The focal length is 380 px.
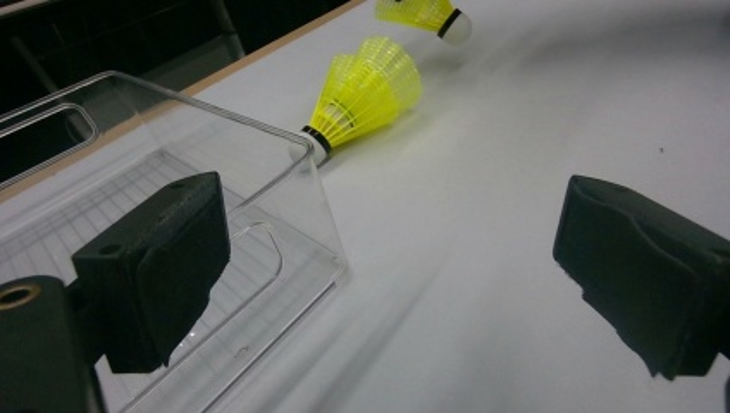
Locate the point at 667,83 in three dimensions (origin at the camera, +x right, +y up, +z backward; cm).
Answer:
(22.6, 9.2, -27.7)

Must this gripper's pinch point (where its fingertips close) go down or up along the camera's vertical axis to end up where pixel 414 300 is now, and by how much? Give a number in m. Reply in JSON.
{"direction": "down", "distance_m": 0.043}

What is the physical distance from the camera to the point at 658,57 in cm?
30.9

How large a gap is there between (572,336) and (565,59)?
0.28 m

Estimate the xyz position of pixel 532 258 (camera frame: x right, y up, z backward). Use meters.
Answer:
(0.082, -0.026, -0.183)

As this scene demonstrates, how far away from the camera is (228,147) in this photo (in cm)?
21.8

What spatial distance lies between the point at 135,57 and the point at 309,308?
5.921 ft

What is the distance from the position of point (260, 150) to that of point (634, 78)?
0.959 ft

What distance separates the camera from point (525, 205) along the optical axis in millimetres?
211

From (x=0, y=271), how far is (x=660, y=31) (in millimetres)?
572

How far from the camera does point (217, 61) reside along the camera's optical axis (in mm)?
1774

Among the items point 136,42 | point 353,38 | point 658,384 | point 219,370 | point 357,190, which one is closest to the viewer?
point 658,384

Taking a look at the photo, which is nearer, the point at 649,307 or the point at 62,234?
the point at 649,307

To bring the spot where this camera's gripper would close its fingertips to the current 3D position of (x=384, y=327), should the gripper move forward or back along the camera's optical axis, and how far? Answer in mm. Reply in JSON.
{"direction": "forward", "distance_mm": 59}

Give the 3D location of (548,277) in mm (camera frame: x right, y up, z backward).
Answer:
(86, -33, -174)

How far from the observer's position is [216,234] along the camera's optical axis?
0.09m

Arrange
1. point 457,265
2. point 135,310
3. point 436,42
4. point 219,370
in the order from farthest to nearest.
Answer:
1. point 436,42
2. point 457,265
3. point 219,370
4. point 135,310

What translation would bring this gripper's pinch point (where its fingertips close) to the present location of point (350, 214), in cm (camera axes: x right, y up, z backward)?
(-1.9, -0.3, -12.2)

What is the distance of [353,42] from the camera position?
0.48 metres

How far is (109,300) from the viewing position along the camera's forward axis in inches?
2.51

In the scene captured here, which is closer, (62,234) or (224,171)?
(224,171)

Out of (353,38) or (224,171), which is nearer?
(224,171)

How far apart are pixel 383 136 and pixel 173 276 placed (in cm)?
23.9

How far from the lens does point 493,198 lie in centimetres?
22.0

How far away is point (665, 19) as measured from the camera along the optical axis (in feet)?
1.19

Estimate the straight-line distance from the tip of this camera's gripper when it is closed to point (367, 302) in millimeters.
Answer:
85

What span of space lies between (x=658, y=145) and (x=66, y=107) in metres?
0.42
